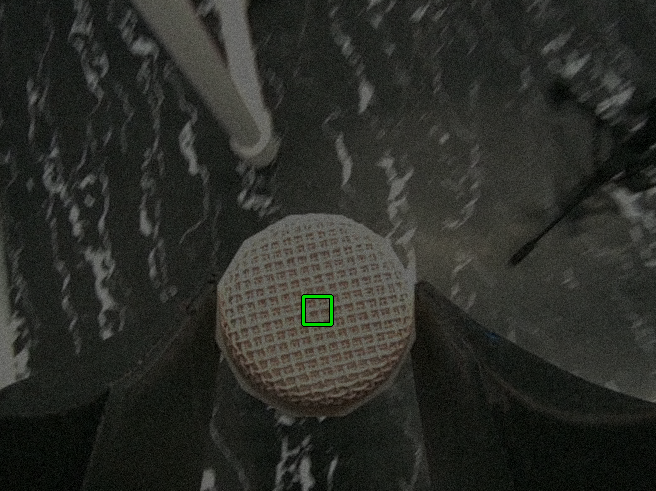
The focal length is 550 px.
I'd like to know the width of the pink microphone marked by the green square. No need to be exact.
5 centimeters
